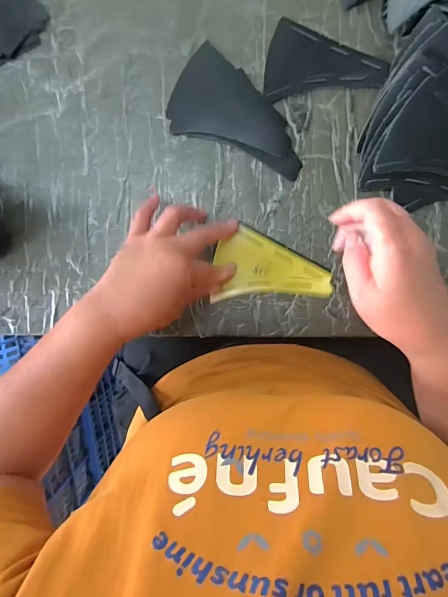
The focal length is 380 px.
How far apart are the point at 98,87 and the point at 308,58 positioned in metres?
0.223

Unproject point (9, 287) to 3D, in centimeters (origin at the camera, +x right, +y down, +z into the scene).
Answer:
(-24.1, -1.2, 42.9)

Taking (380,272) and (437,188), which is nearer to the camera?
(380,272)

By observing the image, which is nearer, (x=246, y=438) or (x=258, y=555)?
(x=258, y=555)

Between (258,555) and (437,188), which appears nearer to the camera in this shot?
(258,555)

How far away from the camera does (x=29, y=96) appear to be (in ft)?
1.373

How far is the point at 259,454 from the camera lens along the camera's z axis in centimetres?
26.0

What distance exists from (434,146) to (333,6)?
18.2 centimetres

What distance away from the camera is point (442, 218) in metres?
0.389

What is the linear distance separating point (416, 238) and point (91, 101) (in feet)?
1.168

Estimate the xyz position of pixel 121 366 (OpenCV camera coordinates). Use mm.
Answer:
(-139, 92, 517)

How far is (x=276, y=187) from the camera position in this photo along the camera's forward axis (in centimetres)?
40.3

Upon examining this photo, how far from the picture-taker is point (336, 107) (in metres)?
0.394

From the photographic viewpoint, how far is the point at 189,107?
0.405 metres

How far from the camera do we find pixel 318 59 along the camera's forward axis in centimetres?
38.8

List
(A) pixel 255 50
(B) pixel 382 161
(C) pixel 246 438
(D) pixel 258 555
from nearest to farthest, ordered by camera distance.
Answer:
(D) pixel 258 555
(C) pixel 246 438
(B) pixel 382 161
(A) pixel 255 50

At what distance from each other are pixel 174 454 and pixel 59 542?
0.084 meters

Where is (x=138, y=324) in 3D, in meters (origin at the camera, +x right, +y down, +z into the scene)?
(-0.077, 0.024, 0.340)

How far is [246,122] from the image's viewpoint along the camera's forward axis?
1.316ft

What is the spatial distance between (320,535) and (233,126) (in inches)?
14.53

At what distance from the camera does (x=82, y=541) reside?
0.228 m

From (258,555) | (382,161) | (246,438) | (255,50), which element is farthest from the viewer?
(255,50)

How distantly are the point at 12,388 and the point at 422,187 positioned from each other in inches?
16.50
